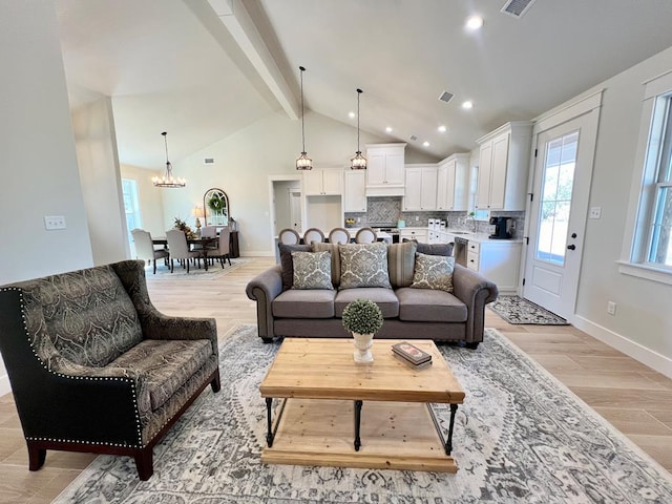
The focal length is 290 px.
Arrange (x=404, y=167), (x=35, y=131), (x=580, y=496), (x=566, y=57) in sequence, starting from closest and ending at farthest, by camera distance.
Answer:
1. (x=580, y=496)
2. (x=35, y=131)
3. (x=566, y=57)
4. (x=404, y=167)

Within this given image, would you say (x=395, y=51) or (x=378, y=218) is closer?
(x=395, y=51)

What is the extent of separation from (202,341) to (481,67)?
3.78 meters

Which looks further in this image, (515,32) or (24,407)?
(515,32)

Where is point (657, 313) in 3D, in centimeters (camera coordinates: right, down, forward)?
(260, 50, 232)

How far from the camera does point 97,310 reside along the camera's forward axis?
174cm

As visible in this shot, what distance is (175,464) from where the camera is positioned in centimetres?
151

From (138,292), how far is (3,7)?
2157 millimetres

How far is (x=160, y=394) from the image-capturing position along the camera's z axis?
1468 mm

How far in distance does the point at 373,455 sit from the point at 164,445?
1.18 meters

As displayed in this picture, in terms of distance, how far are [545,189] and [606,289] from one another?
1453mm

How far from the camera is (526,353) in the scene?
260 cm

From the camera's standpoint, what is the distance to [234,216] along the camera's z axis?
26.3 feet

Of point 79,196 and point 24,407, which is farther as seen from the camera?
point 79,196

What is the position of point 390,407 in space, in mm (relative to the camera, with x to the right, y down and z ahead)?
(342, 986, 1812)

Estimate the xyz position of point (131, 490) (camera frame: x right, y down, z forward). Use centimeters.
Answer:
(-98, 114, 137)

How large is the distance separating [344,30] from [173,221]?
6968 millimetres

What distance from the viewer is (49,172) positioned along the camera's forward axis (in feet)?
7.55

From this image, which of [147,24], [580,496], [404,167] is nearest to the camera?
[580,496]

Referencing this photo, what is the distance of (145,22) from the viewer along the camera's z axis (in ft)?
10.8

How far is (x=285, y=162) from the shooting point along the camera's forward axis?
765 cm

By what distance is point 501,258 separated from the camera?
4.20 m

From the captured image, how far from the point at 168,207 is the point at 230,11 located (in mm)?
6513
